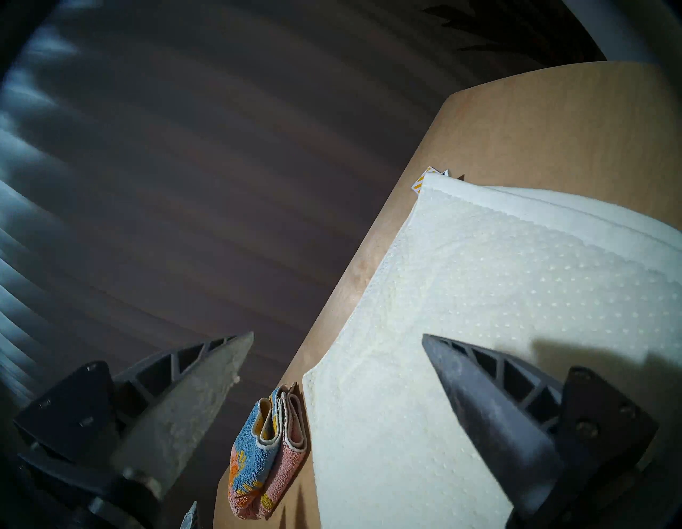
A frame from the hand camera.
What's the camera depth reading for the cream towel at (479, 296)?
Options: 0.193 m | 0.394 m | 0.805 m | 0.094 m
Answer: 0.193 m
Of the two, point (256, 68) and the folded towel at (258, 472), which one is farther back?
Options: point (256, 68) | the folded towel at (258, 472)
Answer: point (256, 68)
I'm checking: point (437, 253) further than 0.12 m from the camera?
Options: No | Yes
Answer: Yes
